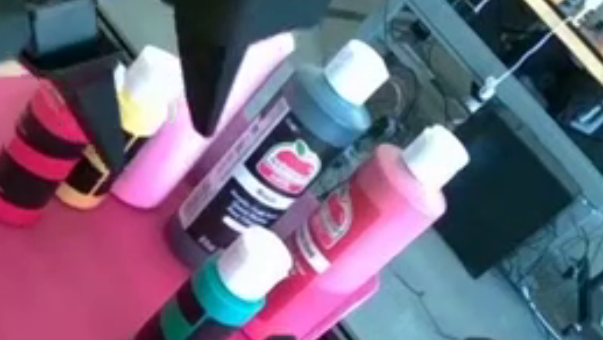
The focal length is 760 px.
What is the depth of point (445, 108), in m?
3.273
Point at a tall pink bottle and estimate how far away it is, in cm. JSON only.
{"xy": [373, 215], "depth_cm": 39.6}
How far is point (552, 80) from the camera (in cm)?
294.4
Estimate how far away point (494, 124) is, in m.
2.768
